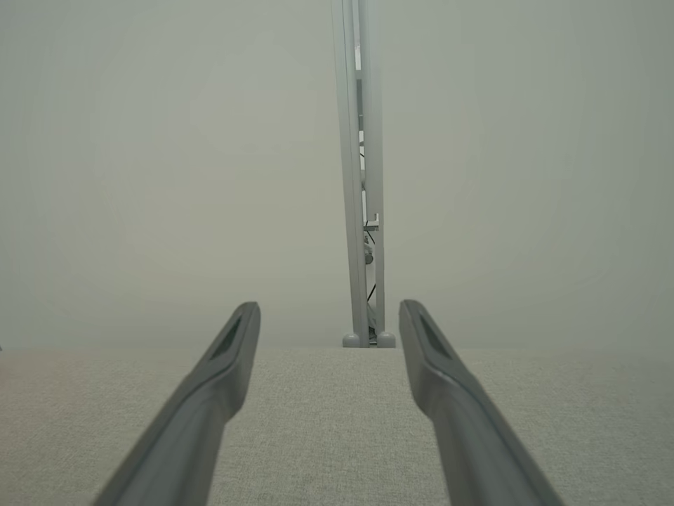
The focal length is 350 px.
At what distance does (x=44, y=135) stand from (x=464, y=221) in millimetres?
812

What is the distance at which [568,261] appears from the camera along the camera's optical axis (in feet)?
2.073

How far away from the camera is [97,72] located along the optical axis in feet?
1.916

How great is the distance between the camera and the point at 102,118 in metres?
0.611

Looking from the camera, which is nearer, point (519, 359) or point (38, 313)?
point (519, 359)

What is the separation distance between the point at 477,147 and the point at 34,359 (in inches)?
30.18

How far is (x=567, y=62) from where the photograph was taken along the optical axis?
532mm

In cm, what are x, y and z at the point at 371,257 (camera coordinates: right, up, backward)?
(6.6, -0.9, -68.3)

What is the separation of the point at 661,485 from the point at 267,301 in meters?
0.604

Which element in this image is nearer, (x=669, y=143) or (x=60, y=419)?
(x=60, y=419)

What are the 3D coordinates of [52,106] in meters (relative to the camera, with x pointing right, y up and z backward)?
(-0.534, 0.275, -0.606)

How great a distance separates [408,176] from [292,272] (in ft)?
0.944

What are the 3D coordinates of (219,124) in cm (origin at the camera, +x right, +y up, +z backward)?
(-21.2, 23.2, -60.7)

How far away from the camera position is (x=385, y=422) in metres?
0.313

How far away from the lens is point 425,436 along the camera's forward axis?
293mm

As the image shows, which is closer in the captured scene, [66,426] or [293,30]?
[66,426]

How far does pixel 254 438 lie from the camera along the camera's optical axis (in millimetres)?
294

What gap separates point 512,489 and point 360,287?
634 mm

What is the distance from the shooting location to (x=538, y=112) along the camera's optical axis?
560 millimetres

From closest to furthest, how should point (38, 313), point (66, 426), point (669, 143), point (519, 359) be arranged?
point (66, 426) → point (519, 359) → point (669, 143) → point (38, 313)

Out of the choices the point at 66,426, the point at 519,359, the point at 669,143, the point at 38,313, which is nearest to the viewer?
the point at 66,426

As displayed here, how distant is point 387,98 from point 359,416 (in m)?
0.489

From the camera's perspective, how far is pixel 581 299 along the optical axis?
0.650 m
